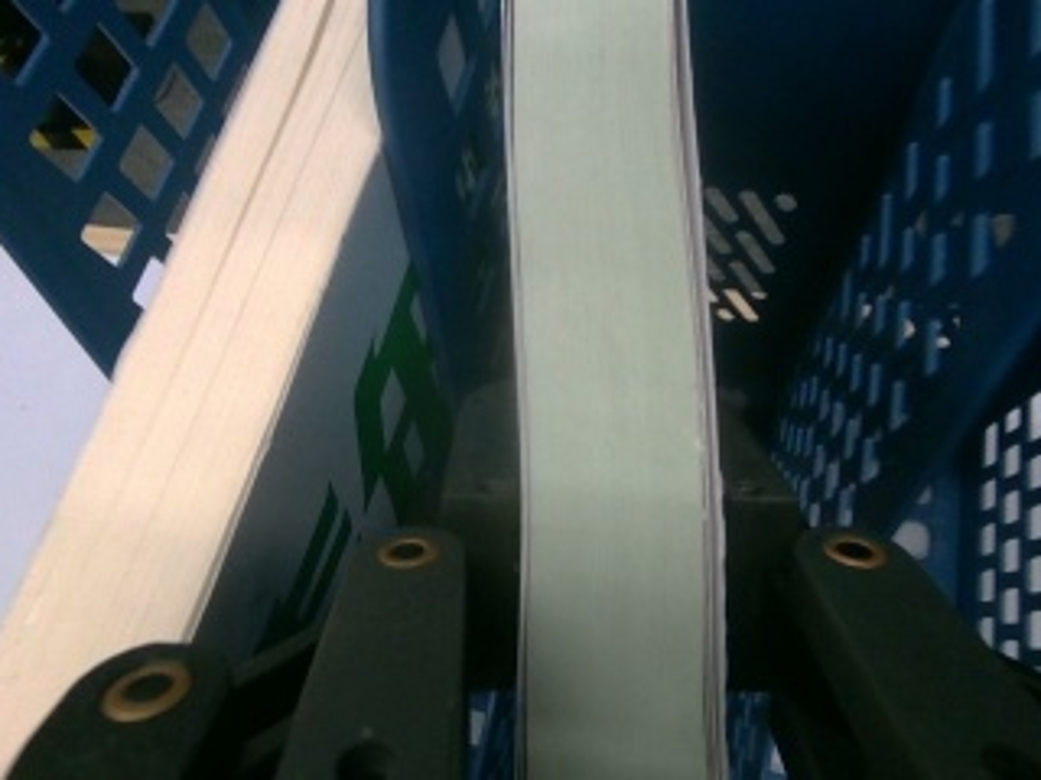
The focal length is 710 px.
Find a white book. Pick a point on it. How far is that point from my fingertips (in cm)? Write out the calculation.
Where the fingertips would meet: pixel (578, 431), depth ≈ 11.2 cm
White book: pixel (219, 463), depth ≈ 7.6 cm
Forward = object depth − fingertip depth = 7.6 − 11.2 = -3.6 cm
Right of the fingertips ≈ -4.1 cm
Down from the fingertips ≈ 0.1 cm
Distance = √(forward² + right² + down²) = √((-3.6)² + (-4.1)² + 0.1²) = 5.5 cm
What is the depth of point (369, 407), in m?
0.10
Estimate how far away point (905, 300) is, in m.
0.14
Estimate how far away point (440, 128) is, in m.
0.09
